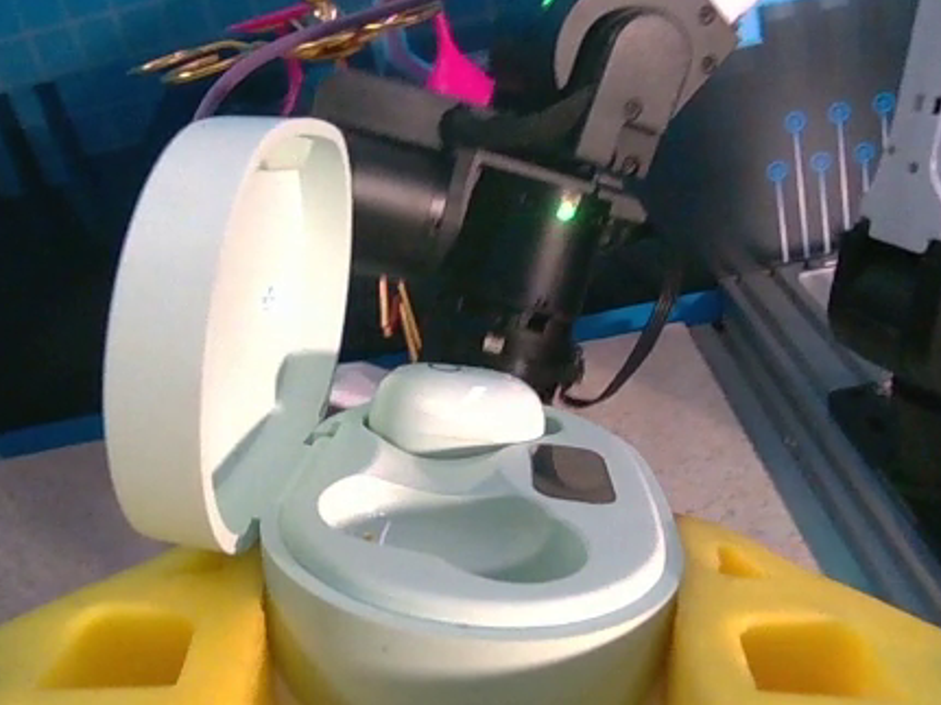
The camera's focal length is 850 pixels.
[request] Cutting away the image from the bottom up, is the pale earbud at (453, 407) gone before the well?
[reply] no
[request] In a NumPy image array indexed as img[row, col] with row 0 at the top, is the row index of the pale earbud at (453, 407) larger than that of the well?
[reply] no
